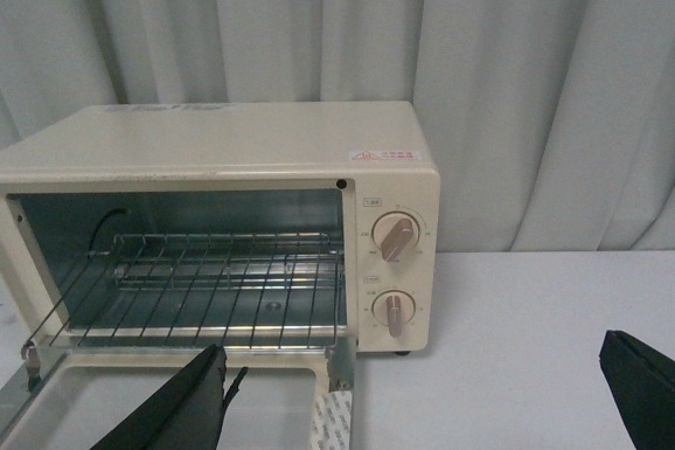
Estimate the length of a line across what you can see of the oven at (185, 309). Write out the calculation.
True span ≈ 34.8 cm
Endpoints: (18, 309), (429, 309)
Apparent span = 429 - 18 = 411 px
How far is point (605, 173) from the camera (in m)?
0.535
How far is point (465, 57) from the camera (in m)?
0.476
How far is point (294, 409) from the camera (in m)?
0.403
